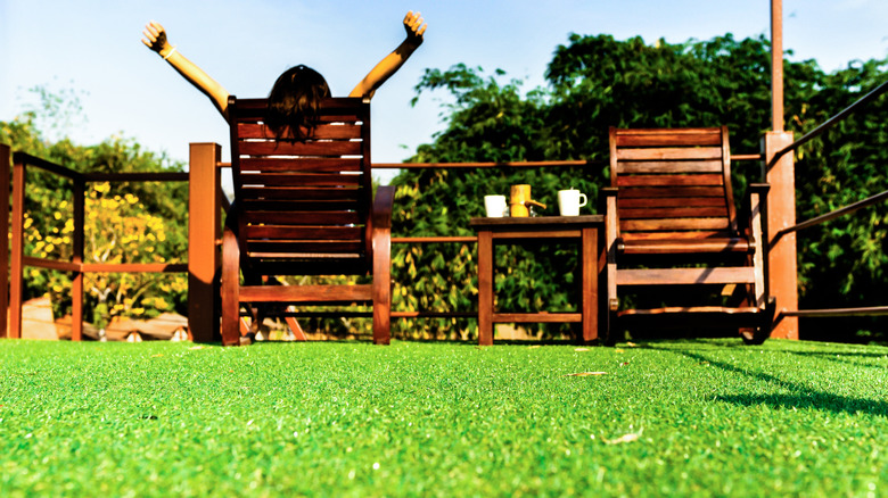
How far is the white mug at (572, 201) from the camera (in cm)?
357.4
